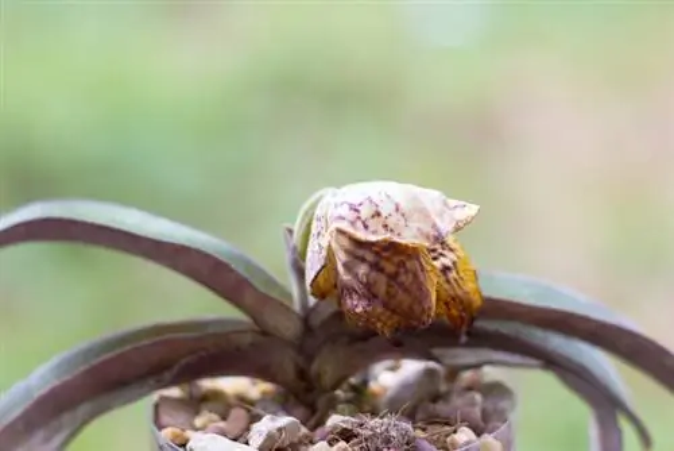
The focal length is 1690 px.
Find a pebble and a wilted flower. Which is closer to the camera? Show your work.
Pebble: pixel (413, 386), depth ≈ 36.9 cm
Wilted flower: pixel (392, 257), depth ≈ 32.3 cm
Depths: 32.3 < 36.9
Closer to the camera: wilted flower
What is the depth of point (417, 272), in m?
0.33
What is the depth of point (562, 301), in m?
0.36
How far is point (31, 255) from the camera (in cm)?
44.7
